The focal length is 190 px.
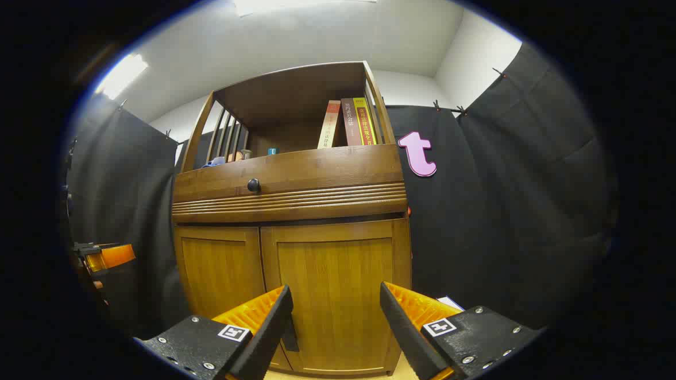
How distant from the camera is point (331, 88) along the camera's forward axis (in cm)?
62.6

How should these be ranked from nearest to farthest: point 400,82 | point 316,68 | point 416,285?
point 316,68 → point 416,285 → point 400,82

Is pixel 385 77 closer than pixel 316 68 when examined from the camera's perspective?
No

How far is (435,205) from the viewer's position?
780 millimetres

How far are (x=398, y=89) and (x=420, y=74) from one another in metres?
0.635

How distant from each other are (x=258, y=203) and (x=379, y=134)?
394 mm

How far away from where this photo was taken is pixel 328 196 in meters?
0.328

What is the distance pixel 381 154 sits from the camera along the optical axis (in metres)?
0.348

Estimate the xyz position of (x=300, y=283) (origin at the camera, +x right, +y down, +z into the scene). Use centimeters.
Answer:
(-6.9, 19.8, 29.7)

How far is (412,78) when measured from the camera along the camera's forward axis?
5.710ft

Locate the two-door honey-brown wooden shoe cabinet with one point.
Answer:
(289, 275)

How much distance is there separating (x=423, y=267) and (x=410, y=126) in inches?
32.55

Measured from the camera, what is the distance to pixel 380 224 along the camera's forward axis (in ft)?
1.015

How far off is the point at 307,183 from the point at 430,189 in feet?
2.234

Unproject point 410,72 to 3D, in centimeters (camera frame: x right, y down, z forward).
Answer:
(96.8, -174.3, 178.4)

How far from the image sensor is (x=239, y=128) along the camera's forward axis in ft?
2.528

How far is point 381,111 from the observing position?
0.411 metres

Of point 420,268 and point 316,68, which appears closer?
point 316,68
